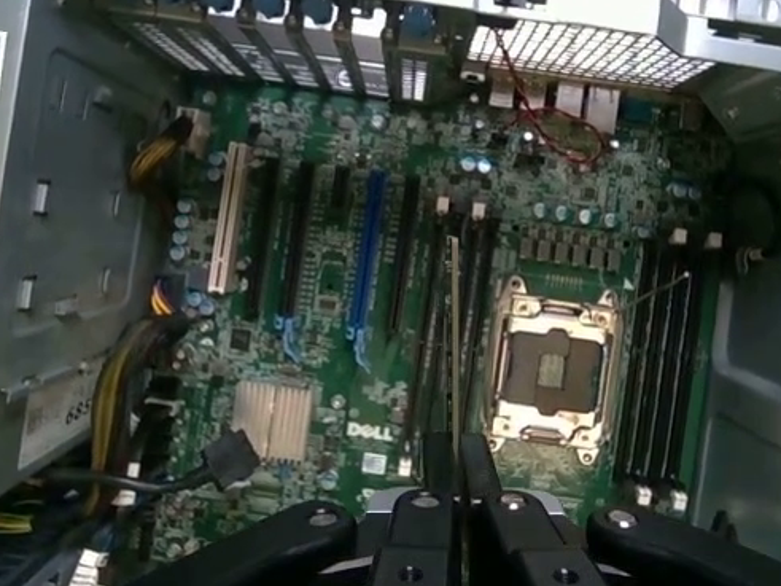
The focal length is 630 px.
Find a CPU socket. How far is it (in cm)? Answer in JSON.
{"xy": [554, 357], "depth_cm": 36.6}
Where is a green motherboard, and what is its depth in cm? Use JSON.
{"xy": [309, 354], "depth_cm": 36.7}
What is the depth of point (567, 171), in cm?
37.2
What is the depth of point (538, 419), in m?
0.365
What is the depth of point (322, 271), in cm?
36.9
